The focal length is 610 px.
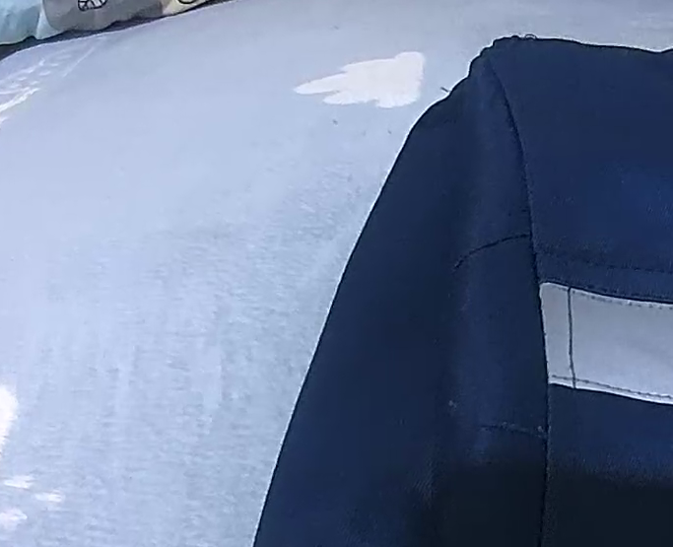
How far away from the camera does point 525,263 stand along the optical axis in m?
0.140

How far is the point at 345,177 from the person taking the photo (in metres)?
0.257

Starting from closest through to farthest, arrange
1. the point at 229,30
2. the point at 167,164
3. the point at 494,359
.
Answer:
the point at 494,359 < the point at 167,164 < the point at 229,30

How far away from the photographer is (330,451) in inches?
4.97

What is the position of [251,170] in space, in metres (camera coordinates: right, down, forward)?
(-0.039, -0.047, 0.277)

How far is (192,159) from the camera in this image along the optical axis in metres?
0.299

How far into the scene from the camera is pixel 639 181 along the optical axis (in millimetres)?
156

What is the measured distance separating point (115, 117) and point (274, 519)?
1.075ft

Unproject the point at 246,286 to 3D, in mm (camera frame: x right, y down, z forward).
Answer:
(-32, 4, 215)

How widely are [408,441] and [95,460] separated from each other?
10.5 cm

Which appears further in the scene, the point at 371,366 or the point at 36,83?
the point at 36,83

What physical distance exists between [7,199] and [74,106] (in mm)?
121

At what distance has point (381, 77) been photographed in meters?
0.333

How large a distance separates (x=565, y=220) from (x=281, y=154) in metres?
0.161

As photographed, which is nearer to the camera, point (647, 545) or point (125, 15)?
point (647, 545)

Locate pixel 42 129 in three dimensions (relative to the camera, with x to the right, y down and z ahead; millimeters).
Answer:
(-217, -114, 404)

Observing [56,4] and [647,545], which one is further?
[56,4]

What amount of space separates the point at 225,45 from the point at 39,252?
23.5 cm

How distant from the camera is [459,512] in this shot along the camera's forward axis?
0.106 m

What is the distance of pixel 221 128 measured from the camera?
1.049ft

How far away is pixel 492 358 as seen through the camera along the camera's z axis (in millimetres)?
125

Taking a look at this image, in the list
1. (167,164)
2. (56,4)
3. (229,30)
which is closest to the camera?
(167,164)
